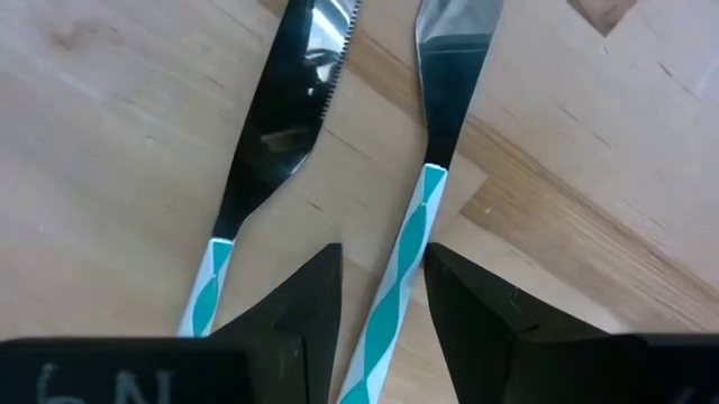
Q1. If you pan a magnifier downward starting at the photo's top edge, which of the striped handle at [418, 229] or the serrated knife at [275, 124] does it pass over first?
A1. The serrated knife

Q2. Which way would a fan aimed from the serrated knife at [275, 124] at the striped handle at [418, 229] push the air, left or right as seen by the camera?
A2. Right

Q3. To separate the serrated knife at [275, 124] from the striped handle at [418, 229] by inserting the gripper between them, on which side of the serrated knife at [275, 124] does it enter in the image, right or left?
A3. Right

Q4. Reading the photo row by row from the top, which of the serrated knife at [275, 124] or the striped handle at [418, 229] would you reach first?
A4. The serrated knife

